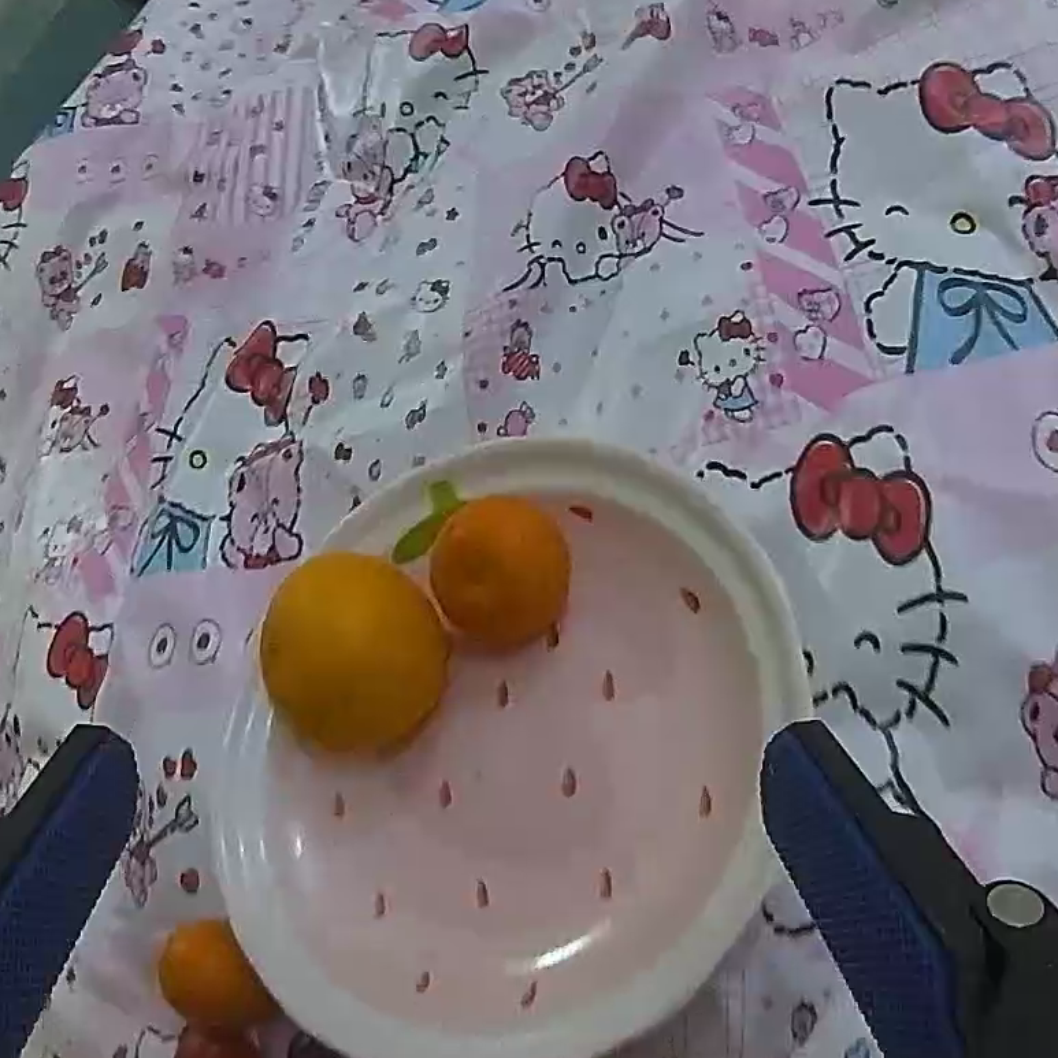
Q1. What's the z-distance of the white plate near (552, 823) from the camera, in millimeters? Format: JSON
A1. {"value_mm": 235}

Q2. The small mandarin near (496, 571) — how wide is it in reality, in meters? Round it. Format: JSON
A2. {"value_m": 0.04}

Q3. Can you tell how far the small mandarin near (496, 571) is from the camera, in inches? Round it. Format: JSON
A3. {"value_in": 10}

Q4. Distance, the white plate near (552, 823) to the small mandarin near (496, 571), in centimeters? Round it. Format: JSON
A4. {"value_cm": 8}

